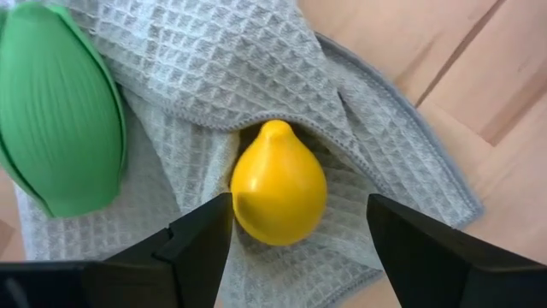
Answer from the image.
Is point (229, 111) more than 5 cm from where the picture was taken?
Yes.
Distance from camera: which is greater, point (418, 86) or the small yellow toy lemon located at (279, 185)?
point (418, 86)
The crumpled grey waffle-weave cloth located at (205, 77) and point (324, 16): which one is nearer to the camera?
crumpled grey waffle-weave cloth located at (205, 77)
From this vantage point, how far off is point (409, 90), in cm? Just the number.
14.6
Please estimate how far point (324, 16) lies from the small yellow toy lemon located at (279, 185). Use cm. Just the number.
9.2
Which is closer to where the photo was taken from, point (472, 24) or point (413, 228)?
point (413, 228)
